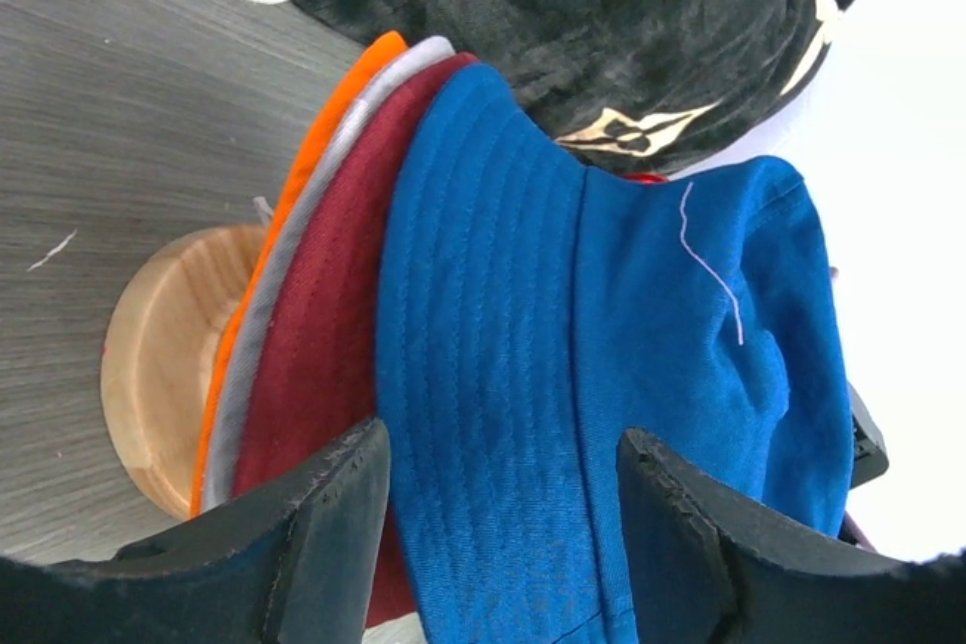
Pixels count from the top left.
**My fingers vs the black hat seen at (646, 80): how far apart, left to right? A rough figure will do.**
104 millimeters to the right

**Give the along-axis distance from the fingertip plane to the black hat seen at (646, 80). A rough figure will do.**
380 millimeters

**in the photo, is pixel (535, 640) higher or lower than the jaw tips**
Lower

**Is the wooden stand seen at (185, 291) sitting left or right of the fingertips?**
Left

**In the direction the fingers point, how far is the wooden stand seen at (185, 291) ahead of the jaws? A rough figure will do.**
120 millimeters

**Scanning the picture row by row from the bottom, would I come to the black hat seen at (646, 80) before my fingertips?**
No

